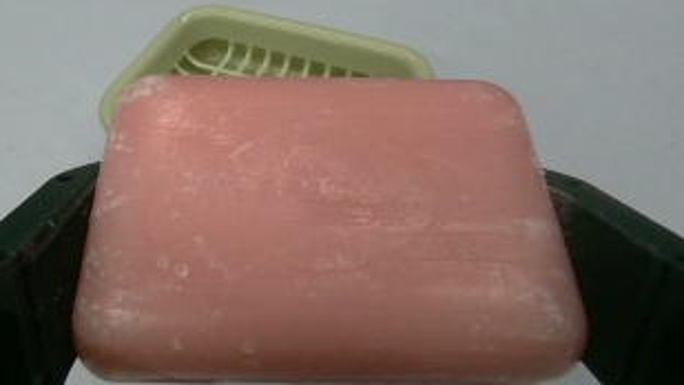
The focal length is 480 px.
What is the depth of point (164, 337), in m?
0.063
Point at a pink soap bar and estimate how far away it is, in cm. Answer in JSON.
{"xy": [326, 244], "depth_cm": 6.9}
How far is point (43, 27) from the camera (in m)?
0.287
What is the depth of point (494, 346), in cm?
6.3
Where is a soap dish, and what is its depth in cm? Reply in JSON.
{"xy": [222, 40], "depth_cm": 22.9}
